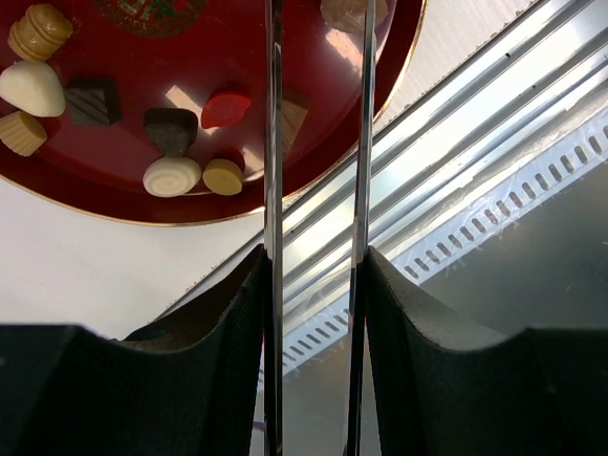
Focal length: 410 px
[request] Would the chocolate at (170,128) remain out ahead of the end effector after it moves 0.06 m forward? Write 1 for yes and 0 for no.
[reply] 1
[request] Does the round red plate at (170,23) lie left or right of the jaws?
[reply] Left.
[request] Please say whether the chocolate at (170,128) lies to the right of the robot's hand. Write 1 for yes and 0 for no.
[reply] 0
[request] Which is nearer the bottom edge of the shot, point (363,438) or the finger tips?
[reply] Point (363,438).
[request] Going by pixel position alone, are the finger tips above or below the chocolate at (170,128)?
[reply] Below.
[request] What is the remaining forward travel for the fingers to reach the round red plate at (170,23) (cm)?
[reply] Roughly 14.8 cm.
